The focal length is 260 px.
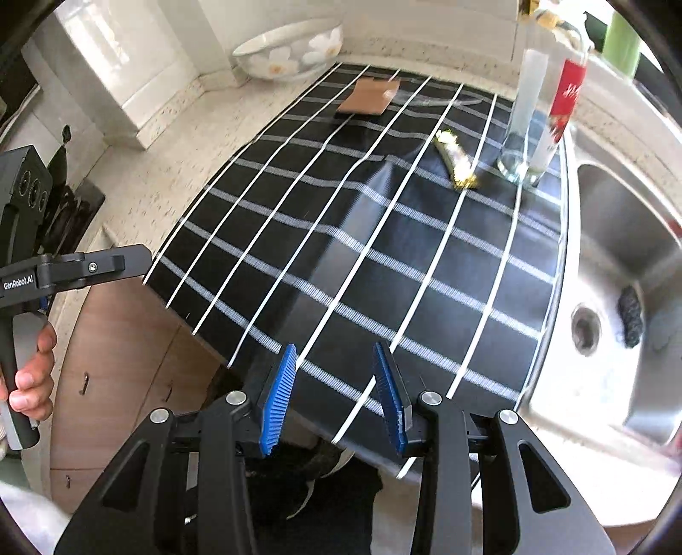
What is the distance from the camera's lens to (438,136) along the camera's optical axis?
0.219 metres

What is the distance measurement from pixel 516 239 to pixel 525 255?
0.016m

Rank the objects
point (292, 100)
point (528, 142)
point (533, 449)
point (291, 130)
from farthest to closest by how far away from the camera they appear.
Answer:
point (292, 100) > point (291, 130) > point (528, 142) > point (533, 449)

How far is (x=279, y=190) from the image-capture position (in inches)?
9.69

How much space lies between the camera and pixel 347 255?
20.2 centimetres

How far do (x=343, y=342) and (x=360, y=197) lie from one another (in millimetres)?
120

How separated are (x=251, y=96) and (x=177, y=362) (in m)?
0.744

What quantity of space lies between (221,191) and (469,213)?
0.255m

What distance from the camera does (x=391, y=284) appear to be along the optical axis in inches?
7.50

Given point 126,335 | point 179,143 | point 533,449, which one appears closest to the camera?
point 533,449

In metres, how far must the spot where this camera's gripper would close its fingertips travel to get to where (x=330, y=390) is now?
0.056

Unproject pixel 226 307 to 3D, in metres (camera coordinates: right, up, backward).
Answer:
(-0.094, -0.018, -0.212)

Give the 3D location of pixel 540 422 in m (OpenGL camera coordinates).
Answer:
(0.150, -0.100, -0.129)

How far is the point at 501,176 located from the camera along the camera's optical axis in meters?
0.206

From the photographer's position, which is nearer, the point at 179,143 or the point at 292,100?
the point at 292,100

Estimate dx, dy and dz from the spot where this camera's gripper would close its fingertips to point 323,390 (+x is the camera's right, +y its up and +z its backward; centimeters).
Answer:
(-0.9, -3.6, -4.4)

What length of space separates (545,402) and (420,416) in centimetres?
14.3

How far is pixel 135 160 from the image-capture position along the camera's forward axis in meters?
0.400

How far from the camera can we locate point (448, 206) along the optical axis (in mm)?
202

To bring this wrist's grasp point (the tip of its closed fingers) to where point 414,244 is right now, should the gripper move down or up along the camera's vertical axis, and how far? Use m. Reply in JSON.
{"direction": "up", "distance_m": 0.069}

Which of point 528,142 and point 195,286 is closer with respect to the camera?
point 528,142

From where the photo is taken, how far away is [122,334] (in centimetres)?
47.3

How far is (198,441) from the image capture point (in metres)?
0.060

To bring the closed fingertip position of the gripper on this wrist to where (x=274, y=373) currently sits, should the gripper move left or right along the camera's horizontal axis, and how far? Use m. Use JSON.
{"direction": "left", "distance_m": 0.024}

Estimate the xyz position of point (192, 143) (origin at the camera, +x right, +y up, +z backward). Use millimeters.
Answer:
(-238, 238, -345)

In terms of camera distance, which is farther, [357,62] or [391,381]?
[357,62]

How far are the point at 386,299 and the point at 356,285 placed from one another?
25 millimetres
